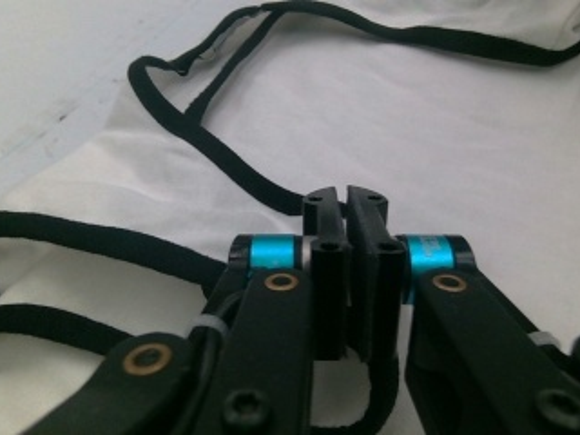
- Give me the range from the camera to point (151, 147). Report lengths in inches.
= 6.6
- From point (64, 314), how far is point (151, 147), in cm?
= 7.4
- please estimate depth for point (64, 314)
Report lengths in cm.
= 12.8
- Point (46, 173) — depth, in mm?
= 168
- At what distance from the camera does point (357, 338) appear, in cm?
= 8.8
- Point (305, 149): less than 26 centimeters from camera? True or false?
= True.
